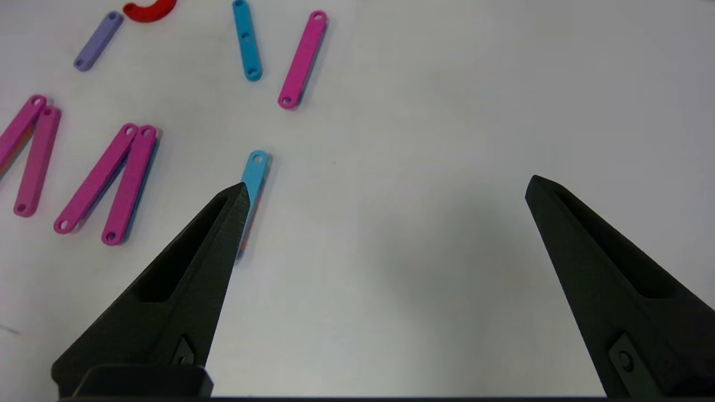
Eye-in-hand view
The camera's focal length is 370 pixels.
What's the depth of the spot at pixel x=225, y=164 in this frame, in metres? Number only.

0.371

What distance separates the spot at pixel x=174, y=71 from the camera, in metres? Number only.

0.413

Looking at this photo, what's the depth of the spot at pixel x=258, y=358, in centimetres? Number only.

31.1

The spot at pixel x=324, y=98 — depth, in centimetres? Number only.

38.7

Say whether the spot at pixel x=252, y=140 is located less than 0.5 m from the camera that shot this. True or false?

True.

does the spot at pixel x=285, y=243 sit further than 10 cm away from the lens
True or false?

True.

